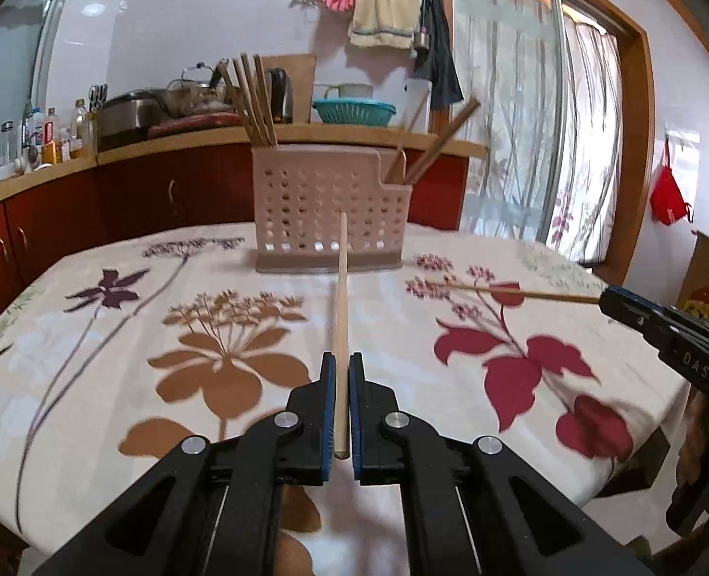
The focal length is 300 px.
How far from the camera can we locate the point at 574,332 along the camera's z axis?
0.27 metres

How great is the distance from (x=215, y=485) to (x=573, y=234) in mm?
1925

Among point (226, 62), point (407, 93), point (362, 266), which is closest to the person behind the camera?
point (362, 266)

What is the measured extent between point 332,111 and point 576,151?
1.35 meters

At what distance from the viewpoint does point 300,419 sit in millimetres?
73

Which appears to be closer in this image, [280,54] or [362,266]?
[362,266]

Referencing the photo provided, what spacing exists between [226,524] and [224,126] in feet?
3.18

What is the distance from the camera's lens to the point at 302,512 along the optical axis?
114mm

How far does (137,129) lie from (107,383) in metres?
1.03

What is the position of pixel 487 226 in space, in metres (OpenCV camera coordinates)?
(0.712, -0.325, 1.444)

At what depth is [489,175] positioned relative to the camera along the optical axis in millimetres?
1325

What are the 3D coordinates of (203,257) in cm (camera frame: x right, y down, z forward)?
(-20.8, -4.3, 37.0)

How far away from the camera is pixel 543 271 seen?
1.390 feet

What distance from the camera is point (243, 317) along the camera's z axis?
0.847ft

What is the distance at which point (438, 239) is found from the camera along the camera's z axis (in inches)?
19.88

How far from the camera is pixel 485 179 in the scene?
1.34 meters

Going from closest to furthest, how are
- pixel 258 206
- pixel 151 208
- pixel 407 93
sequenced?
pixel 258 206, pixel 151 208, pixel 407 93

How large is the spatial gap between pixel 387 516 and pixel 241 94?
1.152 ft

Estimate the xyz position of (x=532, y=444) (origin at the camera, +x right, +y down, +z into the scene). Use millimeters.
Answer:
(120, 103, 151)

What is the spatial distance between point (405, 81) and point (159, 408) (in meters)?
1.30

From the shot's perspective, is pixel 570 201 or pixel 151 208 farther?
pixel 570 201

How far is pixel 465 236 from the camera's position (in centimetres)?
53.5

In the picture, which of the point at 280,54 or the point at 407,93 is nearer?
the point at 407,93
